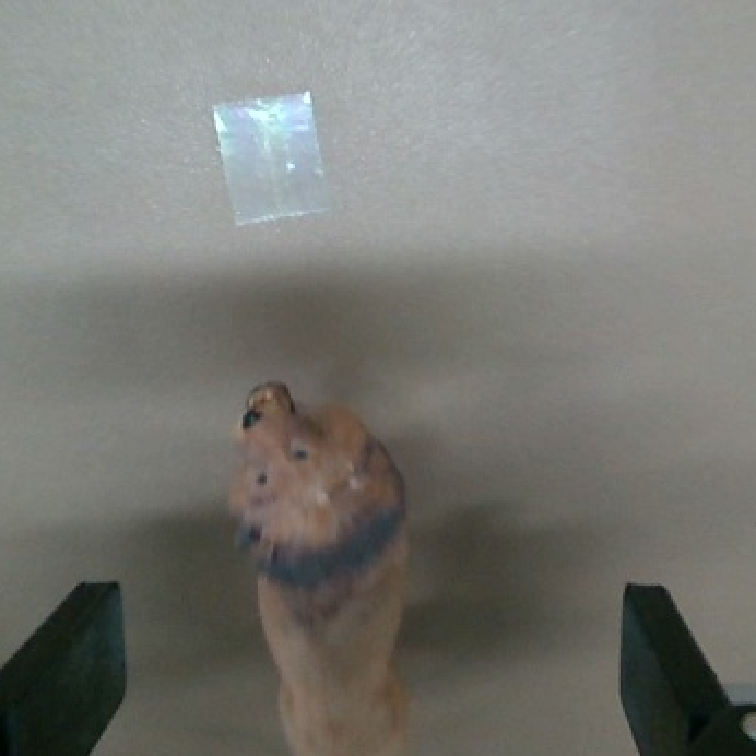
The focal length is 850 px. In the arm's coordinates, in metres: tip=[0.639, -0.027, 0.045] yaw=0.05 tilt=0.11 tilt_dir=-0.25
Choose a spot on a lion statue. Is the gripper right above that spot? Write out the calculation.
Lion statue: at (326, 593)
Where the gripper would land: (375, 605)
Offset right in the image ≈ -0.009 m
Offset up in the image ≈ 0.007 m
Image right, in the arm's axes = (cos(yaw), sin(yaw)) = (cos(0.05), sin(0.05)) = (0.999, 0.050)
Image up, in the arm's axes = (-sin(yaw), cos(yaw)) = (-0.050, 0.999)
Move = offset right · image right + offset up · image up = -0.009 · (0.999, 0.050) + 0.007 · (-0.050, 0.999) = (-0.009, 0.007) m
Goal = tip + move = (0.639, -0.027) + (-0.009, 0.007) = (0.630, -0.020) m
Distance to move = √((-0.009)² + 0.007²) = 0.011 m
Lined up (within 0.02 m)? 0.011 < 0.02, so yes
